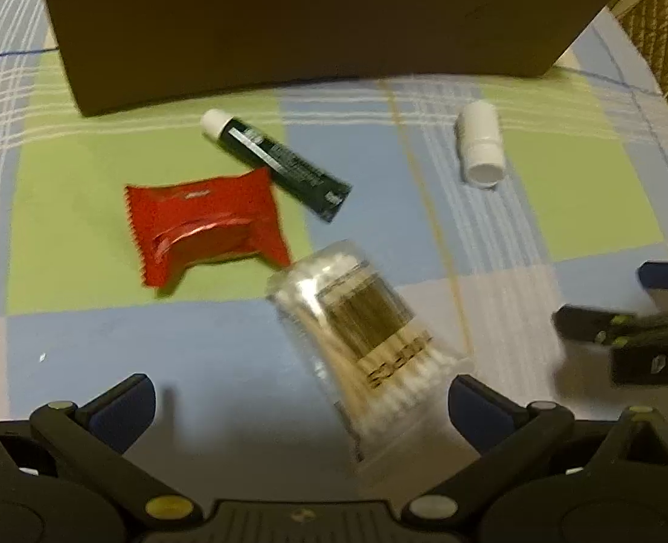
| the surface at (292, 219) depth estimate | 21.7 cm |
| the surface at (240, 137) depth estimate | 21.2 cm |
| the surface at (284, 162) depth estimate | 21.5 cm |
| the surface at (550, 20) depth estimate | 24.5 cm |
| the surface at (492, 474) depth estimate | 6.9 cm |
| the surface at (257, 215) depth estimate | 18.7 cm |
